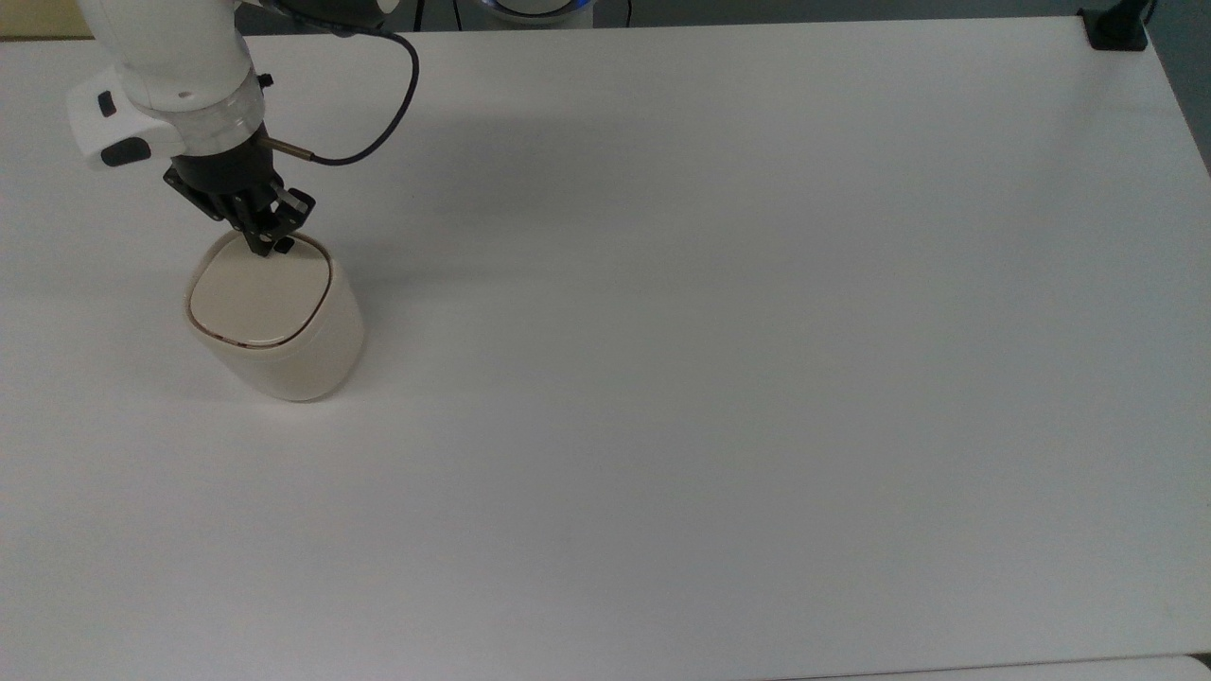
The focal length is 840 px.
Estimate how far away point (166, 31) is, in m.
0.508
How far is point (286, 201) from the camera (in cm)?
69.8
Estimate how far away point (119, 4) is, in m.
0.487
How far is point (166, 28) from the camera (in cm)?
50.6
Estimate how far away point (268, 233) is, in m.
0.737
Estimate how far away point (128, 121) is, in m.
0.572
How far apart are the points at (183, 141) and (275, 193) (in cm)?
10.6
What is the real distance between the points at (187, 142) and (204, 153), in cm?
1.5
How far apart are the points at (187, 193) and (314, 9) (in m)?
0.248
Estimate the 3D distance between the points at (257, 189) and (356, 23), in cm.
17.9
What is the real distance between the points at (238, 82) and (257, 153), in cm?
7.6
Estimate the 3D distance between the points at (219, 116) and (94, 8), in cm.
10.2
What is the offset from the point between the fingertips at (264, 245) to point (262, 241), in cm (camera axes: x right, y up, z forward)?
0.7, 0.1, -2.1
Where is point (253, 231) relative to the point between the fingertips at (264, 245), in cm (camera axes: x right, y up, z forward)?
0.8, 0.7, -4.6
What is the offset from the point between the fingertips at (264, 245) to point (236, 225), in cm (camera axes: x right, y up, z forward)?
-0.6, 1.2, -4.5
